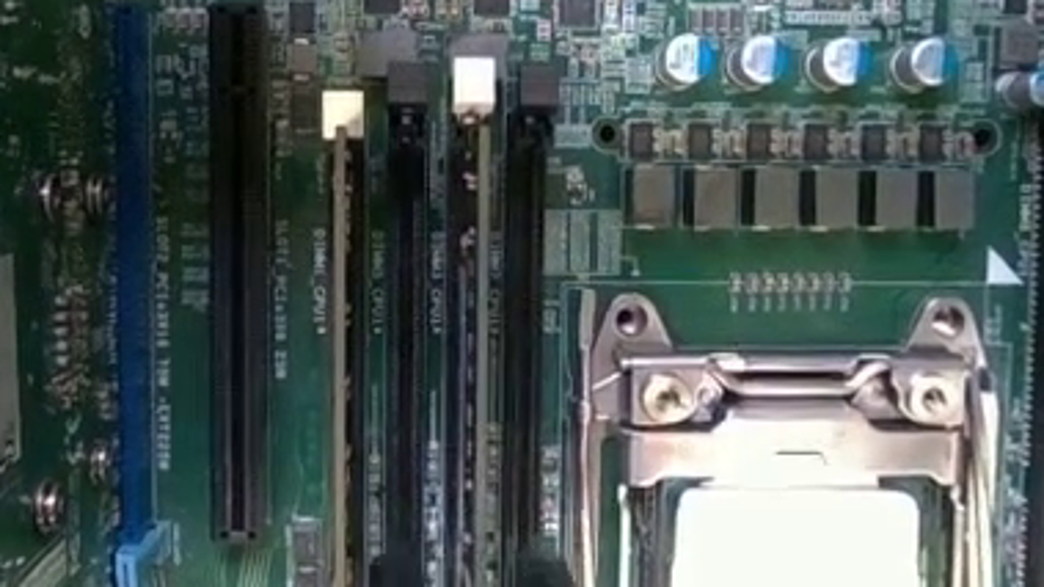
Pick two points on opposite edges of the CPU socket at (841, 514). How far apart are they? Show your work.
True size: about 7.3 cm
Endpoints: (577, 513), (995, 516)
Apparent size = sqrt((995 - 577)^2 + (516 - 513)^2) = 418 px
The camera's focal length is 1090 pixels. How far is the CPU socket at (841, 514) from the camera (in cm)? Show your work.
Distance from the camera = focal length * true size / apparent size = 1090 * 7.3 / 418 = 19.0 cm
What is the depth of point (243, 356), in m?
0.188
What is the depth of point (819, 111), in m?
0.187
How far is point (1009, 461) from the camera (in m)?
0.191
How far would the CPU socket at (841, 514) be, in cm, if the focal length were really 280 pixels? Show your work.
Distance from the camera = focal length * true size / apparent size = 280 * 7.3 / 418 = 4.9 cm
